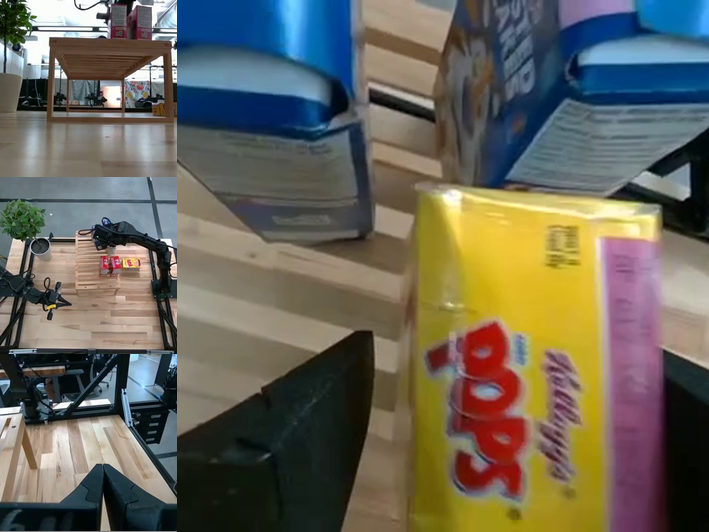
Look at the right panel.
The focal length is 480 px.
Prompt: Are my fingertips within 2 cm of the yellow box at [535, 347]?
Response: no

